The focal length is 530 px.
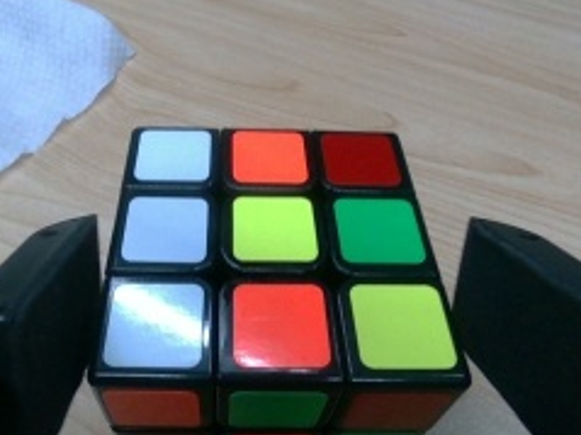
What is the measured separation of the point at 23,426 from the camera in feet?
0.20

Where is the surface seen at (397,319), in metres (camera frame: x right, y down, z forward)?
(0.015, 0.014, 0.077)

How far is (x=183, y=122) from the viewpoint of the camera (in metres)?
0.20

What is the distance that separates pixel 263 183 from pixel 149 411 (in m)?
0.04

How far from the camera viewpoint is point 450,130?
20.7 cm

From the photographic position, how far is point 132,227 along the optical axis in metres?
0.08

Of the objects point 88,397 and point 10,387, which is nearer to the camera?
point 10,387

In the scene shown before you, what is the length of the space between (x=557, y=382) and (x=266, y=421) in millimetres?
40

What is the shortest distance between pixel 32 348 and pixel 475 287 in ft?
0.24

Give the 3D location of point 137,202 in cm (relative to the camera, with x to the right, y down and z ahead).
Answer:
(-2.5, -0.2, 8.3)

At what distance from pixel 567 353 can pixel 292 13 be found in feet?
0.71

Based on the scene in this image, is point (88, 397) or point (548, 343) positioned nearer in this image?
point (548, 343)

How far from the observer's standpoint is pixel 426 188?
18.5cm

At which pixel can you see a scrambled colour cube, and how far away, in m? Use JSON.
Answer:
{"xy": [271, 326], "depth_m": 0.073}

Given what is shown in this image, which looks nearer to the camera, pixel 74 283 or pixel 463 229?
pixel 74 283

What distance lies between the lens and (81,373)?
80 millimetres

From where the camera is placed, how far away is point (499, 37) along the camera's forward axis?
0.26 meters

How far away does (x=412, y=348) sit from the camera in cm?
7.4
